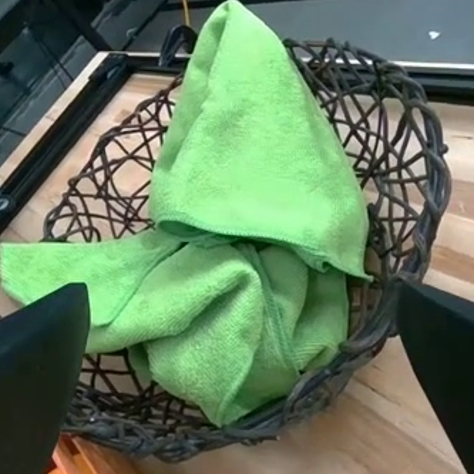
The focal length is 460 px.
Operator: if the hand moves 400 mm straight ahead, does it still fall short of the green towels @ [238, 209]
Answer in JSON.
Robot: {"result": false}
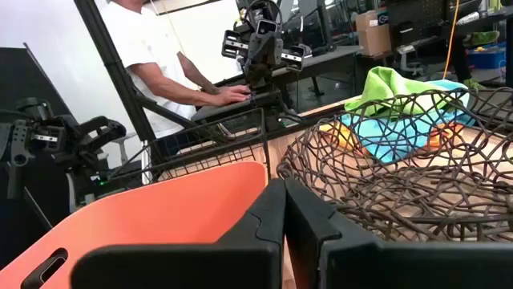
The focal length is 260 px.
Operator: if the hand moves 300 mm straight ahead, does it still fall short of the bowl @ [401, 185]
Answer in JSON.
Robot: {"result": false}
